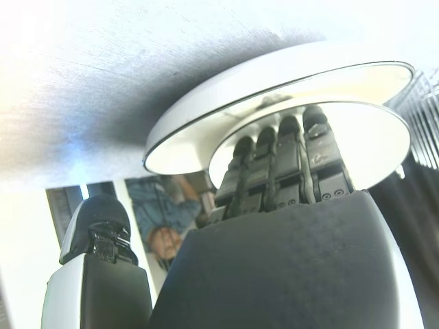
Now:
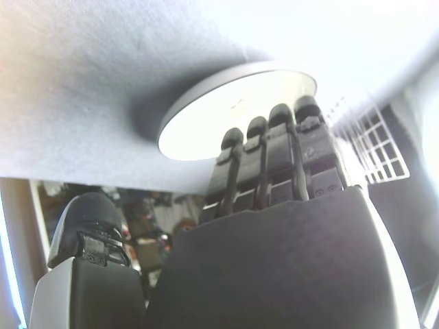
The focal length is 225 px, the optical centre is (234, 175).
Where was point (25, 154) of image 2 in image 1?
[53, 182]
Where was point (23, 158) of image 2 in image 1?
[55, 184]
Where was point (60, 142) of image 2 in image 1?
[78, 169]
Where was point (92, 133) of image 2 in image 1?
[105, 158]
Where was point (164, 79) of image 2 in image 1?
[148, 98]
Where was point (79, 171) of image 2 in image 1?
[122, 179]
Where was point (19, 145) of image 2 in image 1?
[39, 179]
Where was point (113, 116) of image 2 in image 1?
[115, 143]
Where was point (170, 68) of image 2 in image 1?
[146, 85]
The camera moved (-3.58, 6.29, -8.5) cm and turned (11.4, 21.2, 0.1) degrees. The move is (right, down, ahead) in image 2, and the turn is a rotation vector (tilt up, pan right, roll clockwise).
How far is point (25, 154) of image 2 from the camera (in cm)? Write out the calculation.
In image 1: (53, 182)
Lens distortion: small
Without the rotation = (53, 182) rotated by (-11.4, -21.2, -0.1) degrees = (-169, 246)
Parallax in x = -169 − 25 = -194 px
Pixels from centre = -169 − 234 = -403 px
Depth = (focal length × move right − pixels from centre × move ahead) ÷ parallax = (225 × (-3.58) − (-403) × (-8.5)) ÷ (-194) = (-805.5 − 3425.5) ÷ (-194) = -4231 ÷ (-194) = 21.8 cm
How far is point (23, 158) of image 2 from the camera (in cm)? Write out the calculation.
In image 1: (55, 184)
Lens distortion: small
Without the rotation = (55, 184) rotated by (-11.4, -21.2, -0.1) degrees = (-165, 250)
Parallax in x = -165 − 23 = -188 px
Pixels from centre = -165 − 234 = -399 px
Depth = (focal length × move right − pixels from centre × move ahead) ÷ parallax = (225 × (-3.58) − (-399) × (-8.5)) ÷ (-188) = (-805.5 − 3391.5) ÷ (-188) = -4197 ÷ (-188) = 22.3 cm
